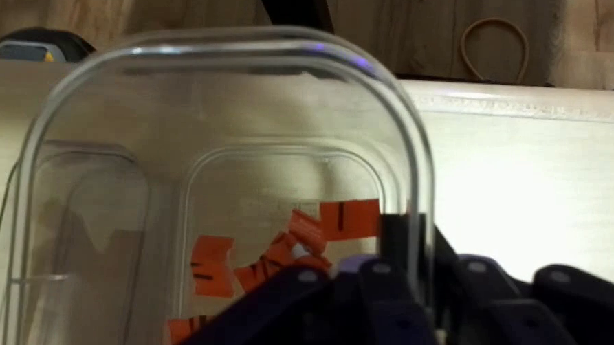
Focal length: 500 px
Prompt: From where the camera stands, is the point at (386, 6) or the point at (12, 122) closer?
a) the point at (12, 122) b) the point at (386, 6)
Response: a

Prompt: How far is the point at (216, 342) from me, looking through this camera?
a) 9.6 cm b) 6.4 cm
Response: a

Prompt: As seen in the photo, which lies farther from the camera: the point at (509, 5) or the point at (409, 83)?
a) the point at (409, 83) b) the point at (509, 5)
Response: b

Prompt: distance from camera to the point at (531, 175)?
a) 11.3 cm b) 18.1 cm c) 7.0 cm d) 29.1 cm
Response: d

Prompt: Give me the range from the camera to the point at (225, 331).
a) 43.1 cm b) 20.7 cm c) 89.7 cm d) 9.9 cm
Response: d

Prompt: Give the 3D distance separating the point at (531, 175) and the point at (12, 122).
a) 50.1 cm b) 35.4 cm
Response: b

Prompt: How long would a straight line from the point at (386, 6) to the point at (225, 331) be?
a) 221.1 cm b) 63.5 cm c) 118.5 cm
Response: c

